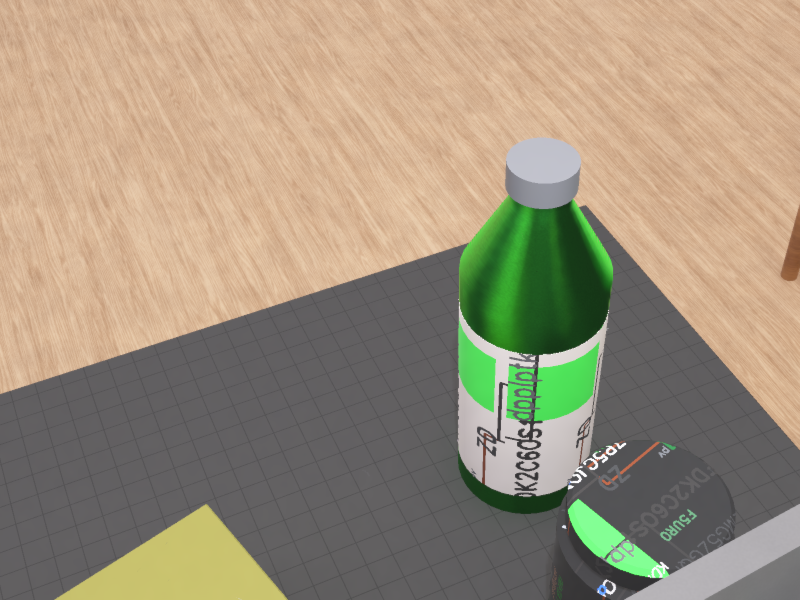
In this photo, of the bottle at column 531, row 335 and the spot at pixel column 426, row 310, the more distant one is the spot at pixel column 426, row 310.
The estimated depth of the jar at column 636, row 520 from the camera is 17.9 in.
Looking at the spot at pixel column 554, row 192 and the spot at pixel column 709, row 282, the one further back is the spot at pixel column 709, row 282.
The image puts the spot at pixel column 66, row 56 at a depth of 101.1 in.
